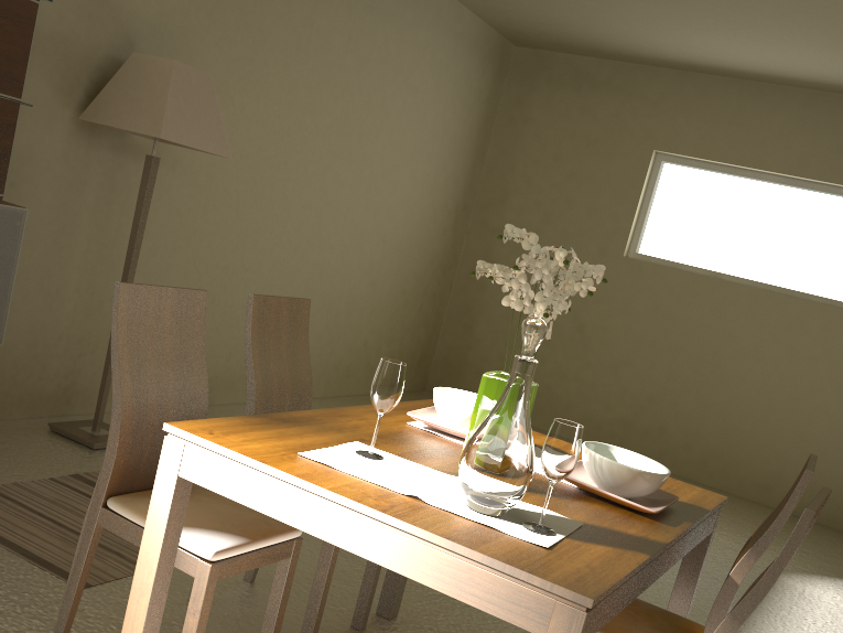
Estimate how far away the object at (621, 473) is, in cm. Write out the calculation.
Endpoints: (583, 443), (668, 477)
Physical size: about 23.7 cm
Apparent size = sqrt((668 - 583)^2 + (477 - 443)^2) = 92 px
Focal length: about 980 px
Depth = focal length * physical size / apparent size = 980 * 23.7 / 92 = 252.5 cm
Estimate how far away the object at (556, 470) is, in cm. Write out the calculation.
Endpoints: (571, 420), (535, 532)
Physical size: about 24.2 cm
Apparent size = sqrt((571 - 535)^2 + (532 - 420)^2) = 118 px
Depth = focal length * physical size / apparent size = 980 * 24.2 / 118 = 201.0 cm
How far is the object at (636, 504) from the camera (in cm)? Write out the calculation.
Endpoints: (571, 472), (667, 506)
Physical size: about 26.7 cm
Apparent size = sqrt((667 - 571)^2 + (506 - 472)^2) = 102 px
Depth = focal length * physical size / apparent size = 980 * 26.7 / 102 = 256.5 cm
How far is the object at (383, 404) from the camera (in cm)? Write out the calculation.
Endpoints: (393, 359), (372, 458)
Physical size: about 23.7 cm
Apparent size = sqrt((393 - 372)^2 + (458 - 359)^2) = 101 px
Depth = focal length * physical size / apparent size = 980 * 23.7 / 101 = 230.0 cm
